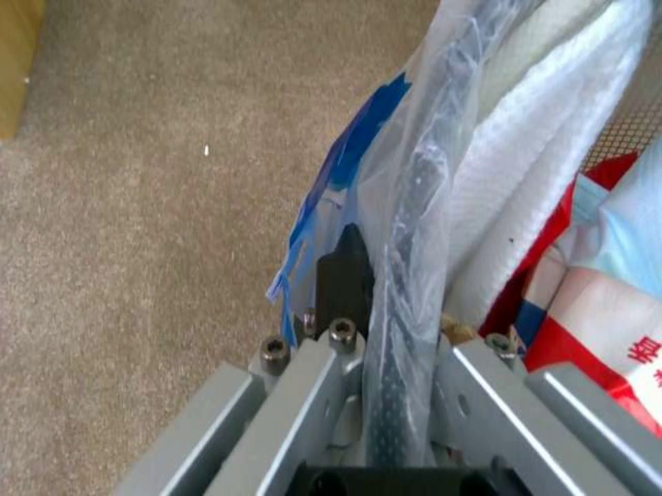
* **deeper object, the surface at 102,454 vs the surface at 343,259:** the surface at 102,454
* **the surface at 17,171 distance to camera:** 0.38 metres
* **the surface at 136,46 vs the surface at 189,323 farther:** the surface at 136,46
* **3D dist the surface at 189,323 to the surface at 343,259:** 0.30 metres
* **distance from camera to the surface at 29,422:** 0.32 metres
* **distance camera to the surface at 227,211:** 0.42 metres
